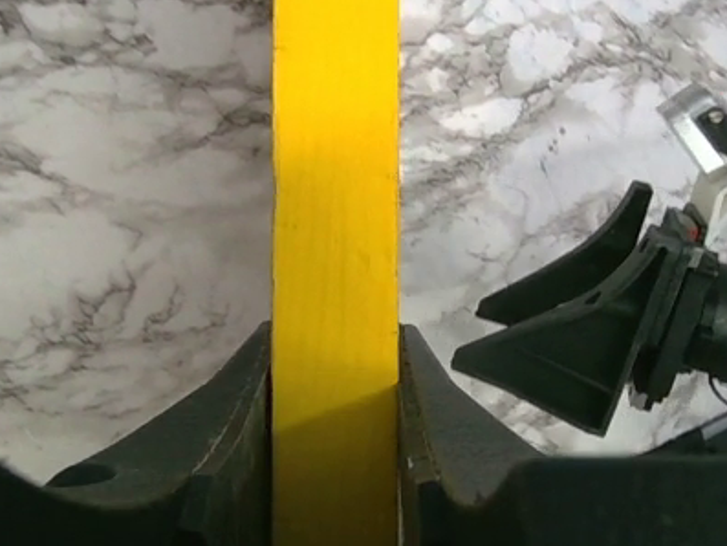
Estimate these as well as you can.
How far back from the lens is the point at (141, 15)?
393mm
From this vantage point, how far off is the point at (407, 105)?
480mm
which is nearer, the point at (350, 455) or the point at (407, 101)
The point at (350, 455)
